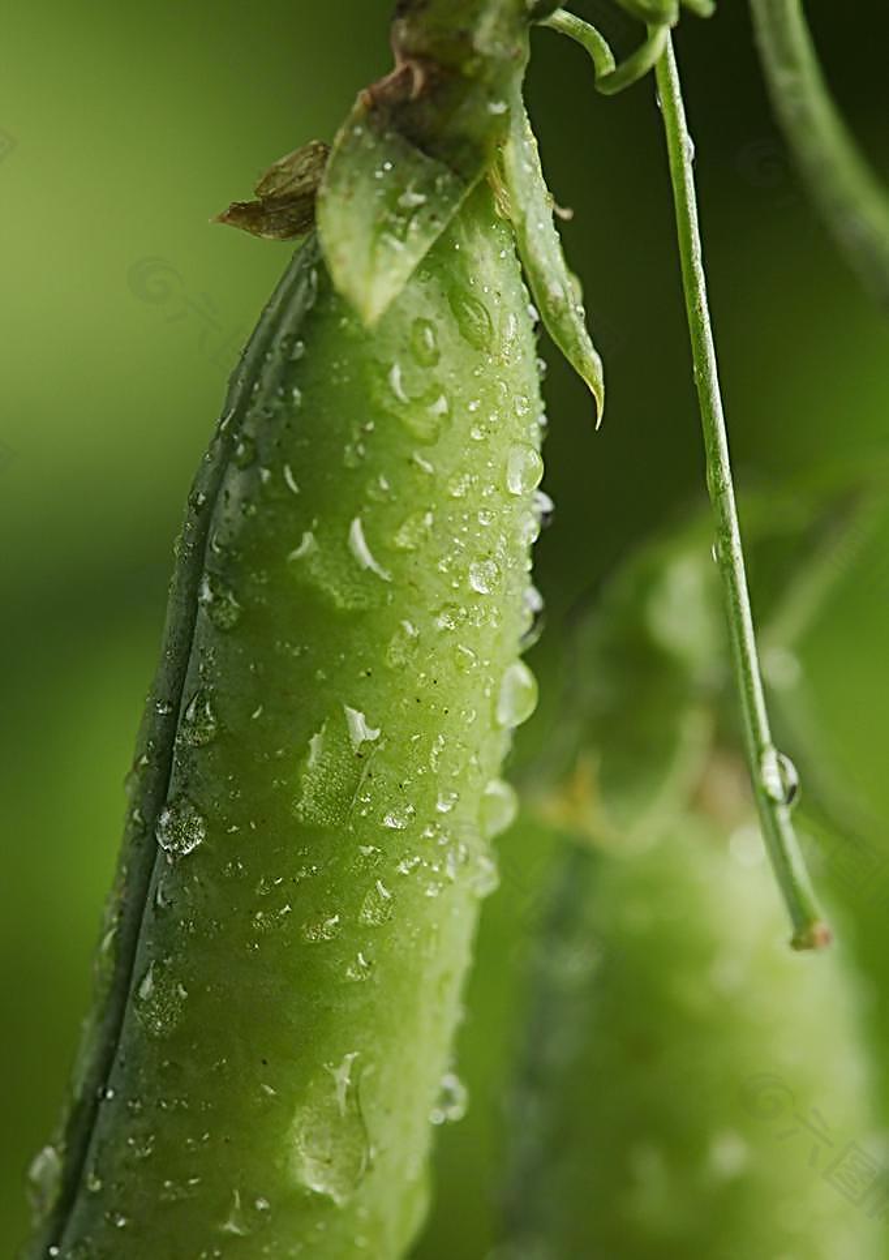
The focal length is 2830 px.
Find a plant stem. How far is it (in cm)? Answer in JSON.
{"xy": [728, 536], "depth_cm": 11.2}
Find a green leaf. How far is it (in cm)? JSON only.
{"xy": [545, 253], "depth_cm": 11.0}
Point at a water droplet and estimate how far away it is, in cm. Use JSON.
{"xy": [331, 1135], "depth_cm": 11.8}
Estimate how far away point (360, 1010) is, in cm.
11.6
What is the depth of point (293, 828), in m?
0.113
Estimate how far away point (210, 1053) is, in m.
0.115
